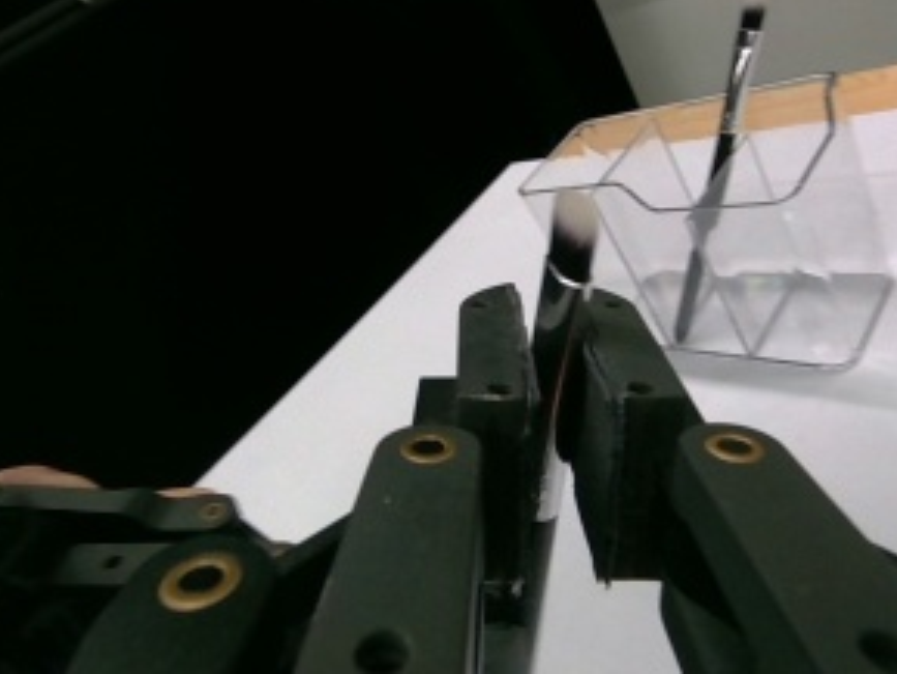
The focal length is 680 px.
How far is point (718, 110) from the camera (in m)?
0.301
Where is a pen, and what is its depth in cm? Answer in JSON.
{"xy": [755, 4], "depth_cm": 25.7}
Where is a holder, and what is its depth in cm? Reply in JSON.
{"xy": [796, 287], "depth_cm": 25.4}
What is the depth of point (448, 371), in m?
0.425
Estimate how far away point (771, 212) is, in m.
0.235
